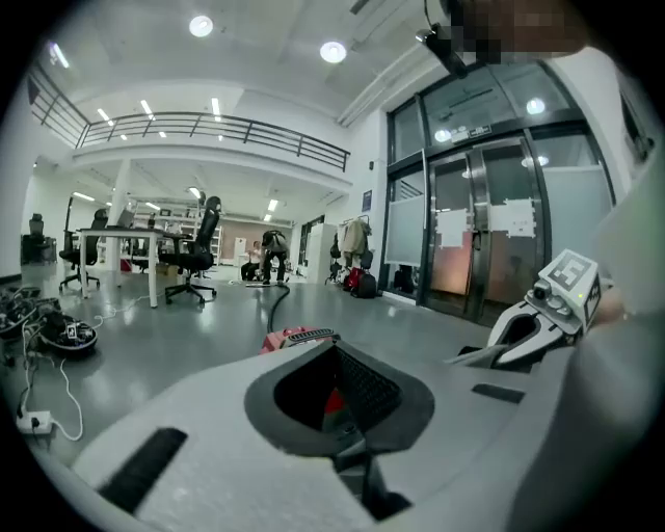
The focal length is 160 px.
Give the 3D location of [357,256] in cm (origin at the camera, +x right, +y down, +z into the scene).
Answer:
(53.9, -18.1, 323.7)

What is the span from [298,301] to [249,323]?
0.902m

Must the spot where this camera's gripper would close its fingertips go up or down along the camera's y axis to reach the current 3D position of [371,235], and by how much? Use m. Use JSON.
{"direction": "up", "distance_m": 0.623}

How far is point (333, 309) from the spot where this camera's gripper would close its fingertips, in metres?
1.897

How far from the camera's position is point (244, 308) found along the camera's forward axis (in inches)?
61.60

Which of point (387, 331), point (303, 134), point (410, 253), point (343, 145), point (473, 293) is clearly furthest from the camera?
point (343, 145)

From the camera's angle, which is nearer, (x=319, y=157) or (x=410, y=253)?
(x=410, y=253)

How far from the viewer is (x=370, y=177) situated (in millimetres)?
3165

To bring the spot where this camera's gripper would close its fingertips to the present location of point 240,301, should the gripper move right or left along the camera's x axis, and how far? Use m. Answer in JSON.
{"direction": "left", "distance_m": 1.130}

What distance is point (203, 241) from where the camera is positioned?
1.459m

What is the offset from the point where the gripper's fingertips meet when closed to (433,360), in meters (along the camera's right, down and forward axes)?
(0.716, 0.628, 0.790)

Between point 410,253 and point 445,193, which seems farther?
point 410,253

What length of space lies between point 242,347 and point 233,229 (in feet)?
25.158

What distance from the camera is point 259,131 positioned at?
2863 mm

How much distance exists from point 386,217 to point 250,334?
122.35 inches

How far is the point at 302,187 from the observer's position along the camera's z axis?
3887 mm

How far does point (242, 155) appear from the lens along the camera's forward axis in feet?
8.625

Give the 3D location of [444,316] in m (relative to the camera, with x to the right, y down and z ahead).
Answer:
(1.566, 0.724, 1.861)

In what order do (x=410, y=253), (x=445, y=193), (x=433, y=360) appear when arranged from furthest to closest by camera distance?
(x=410, y=253), (x=445, y=193), (x=433, y=360)

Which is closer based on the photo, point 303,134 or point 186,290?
point 186,290

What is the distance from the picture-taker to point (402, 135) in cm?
282.8

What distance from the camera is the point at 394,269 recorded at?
302.9 cm

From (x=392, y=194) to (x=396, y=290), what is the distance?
2.019 metres

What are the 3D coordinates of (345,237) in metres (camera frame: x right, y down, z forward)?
(0.262, -0.537, 3.034)

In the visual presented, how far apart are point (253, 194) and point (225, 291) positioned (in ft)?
12.079

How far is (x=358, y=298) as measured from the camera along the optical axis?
2.622 metres

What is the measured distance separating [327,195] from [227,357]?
456.3 cm
